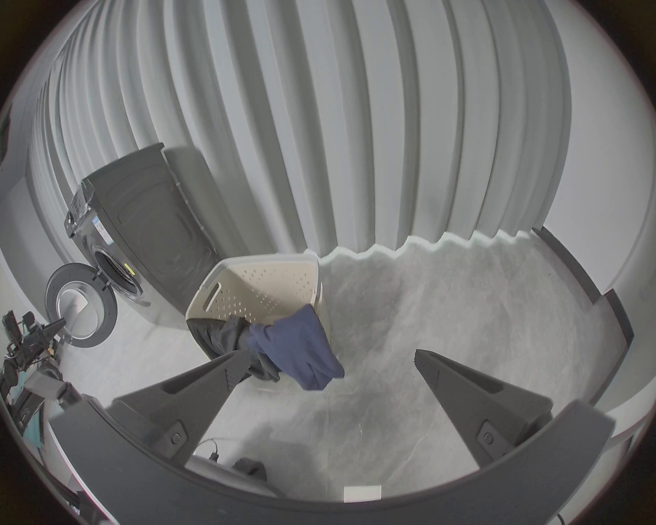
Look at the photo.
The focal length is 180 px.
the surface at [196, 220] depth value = 75.3 cm
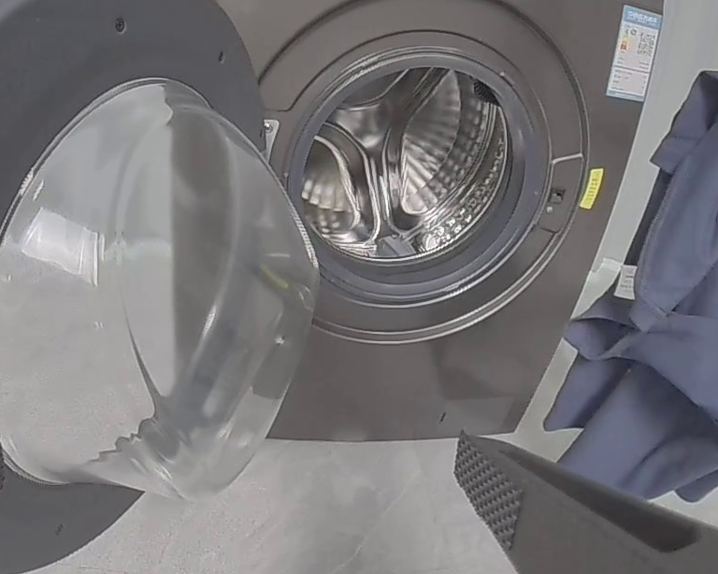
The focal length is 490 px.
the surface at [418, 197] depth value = 91.3 cm
